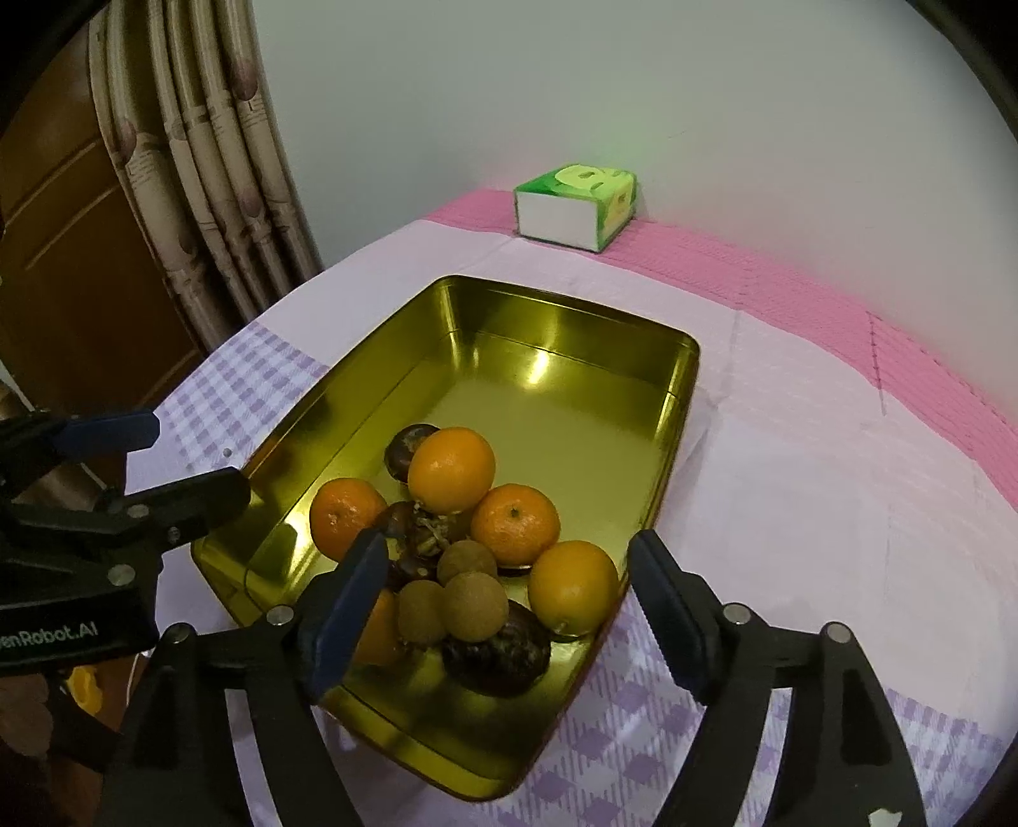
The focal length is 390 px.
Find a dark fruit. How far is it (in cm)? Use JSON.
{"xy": [503, 664], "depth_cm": 12.6}
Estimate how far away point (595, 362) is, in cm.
24.7
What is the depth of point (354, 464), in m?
0.22
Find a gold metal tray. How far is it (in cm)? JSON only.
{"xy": [578, 392], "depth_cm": 23.8}
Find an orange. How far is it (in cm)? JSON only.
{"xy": [450, 475], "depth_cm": 15.8}
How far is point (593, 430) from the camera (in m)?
0.22
